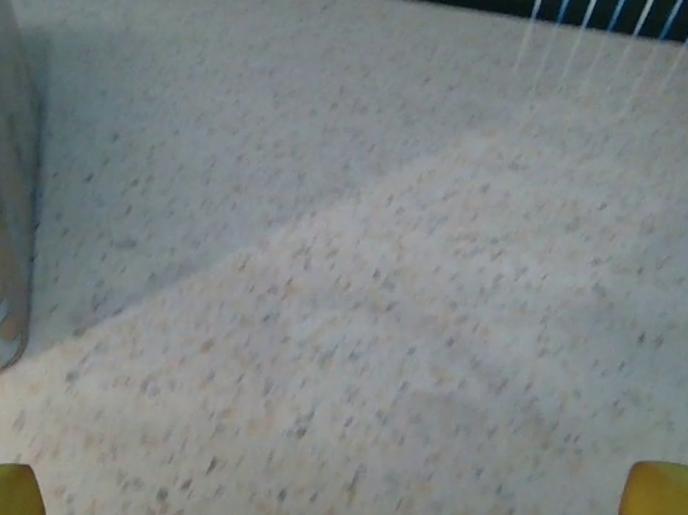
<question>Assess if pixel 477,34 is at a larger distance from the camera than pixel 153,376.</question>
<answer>yes</answer>
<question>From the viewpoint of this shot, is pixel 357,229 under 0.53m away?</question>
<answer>yes</answer>
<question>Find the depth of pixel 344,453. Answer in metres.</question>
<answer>0.170m</answer>
